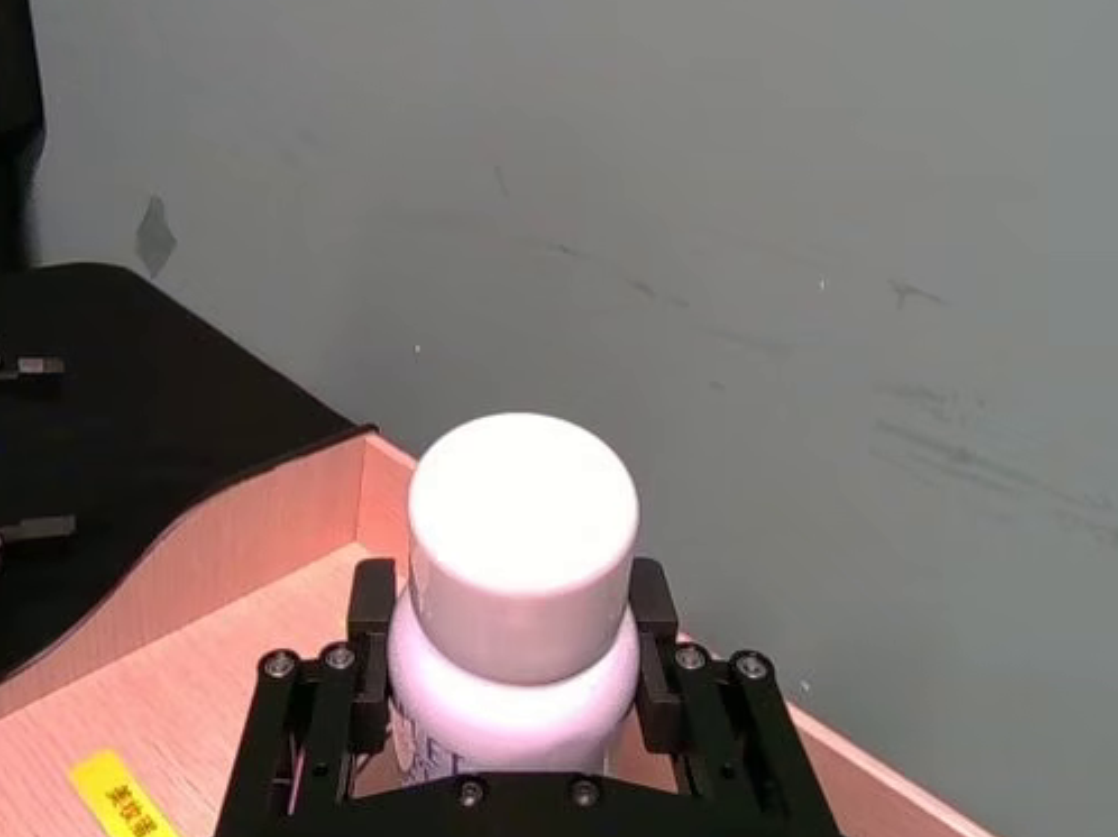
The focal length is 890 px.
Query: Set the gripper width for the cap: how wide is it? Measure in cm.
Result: 3
